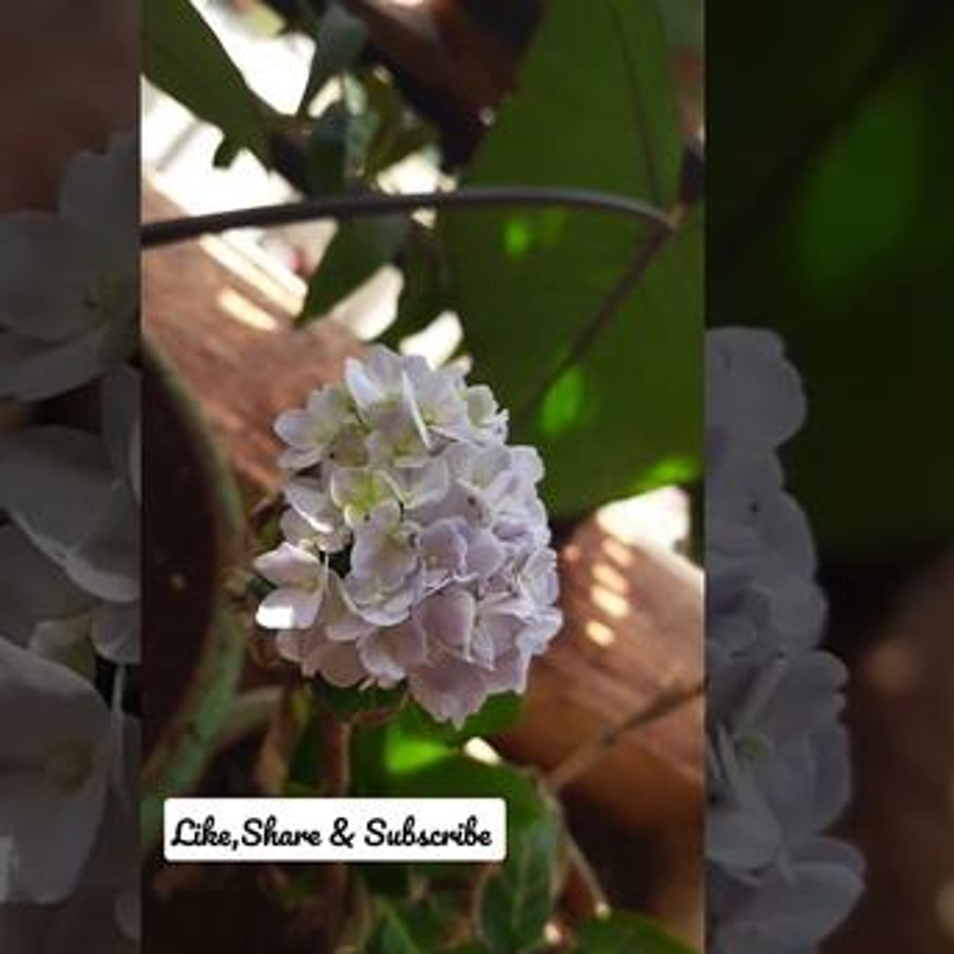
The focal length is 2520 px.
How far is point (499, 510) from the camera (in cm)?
94.2
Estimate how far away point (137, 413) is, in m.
0.98
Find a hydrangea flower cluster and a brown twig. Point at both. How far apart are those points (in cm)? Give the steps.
Hydrangea flower cluster: pixel (410, 538), depth ~ 93.2 cm
Brown twig: pixel (621, 730), depth ~ 96.4 cm
Gap in the image plane ~ 11.0 cm
Depth gap = 96.4 - 93.2 = 3.2 cm
Total distance = sqrt(gap in the image plane**2 + depth gap**2) = sqrt(11.0**2 + 3.2**2) = 11.5 cm
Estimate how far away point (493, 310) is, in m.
0.97
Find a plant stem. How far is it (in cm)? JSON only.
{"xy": [396, 207], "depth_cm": 96.7}
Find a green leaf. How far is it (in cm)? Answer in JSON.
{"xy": [521, 888], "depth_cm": 96.0}
